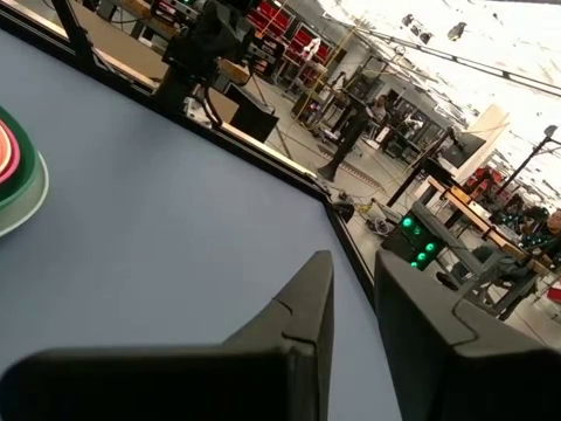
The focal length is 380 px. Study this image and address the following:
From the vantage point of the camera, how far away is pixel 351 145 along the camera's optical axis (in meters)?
4.600

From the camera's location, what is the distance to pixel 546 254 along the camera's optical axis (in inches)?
117.29

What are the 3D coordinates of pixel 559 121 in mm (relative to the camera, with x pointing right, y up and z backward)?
(3220, 1036, -4045)

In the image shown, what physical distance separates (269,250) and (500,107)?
5.032 m

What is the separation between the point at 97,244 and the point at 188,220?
0.138 meters

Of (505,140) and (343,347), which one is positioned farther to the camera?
(505,140)

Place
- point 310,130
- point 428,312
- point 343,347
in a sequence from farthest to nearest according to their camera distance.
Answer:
point 310,130 → point 343,347 → point 428,312

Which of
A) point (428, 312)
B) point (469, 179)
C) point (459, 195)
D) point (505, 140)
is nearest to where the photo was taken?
point (428, 312)

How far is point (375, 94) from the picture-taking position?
5.151 meters

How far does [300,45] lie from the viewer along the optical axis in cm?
514.8

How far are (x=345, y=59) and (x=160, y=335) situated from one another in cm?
543.4

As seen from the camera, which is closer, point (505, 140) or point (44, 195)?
point (44, 195)

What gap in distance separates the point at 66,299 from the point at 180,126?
52.0 cm

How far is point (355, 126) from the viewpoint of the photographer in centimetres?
464.7

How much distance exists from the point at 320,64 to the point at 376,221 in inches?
96.98

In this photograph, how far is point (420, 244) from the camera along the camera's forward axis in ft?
11.012

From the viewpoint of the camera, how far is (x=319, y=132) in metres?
5.167

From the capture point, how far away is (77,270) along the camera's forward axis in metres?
0.322

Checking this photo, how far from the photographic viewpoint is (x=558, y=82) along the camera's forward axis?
3973 millimetres

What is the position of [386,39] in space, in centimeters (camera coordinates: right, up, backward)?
(146.1, 235.9, -507.9)

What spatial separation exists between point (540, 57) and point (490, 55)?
68.0cm

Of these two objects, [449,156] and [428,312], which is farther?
[449,156]

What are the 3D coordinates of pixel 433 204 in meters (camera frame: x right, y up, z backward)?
(1.525, 0.064, -3.642)
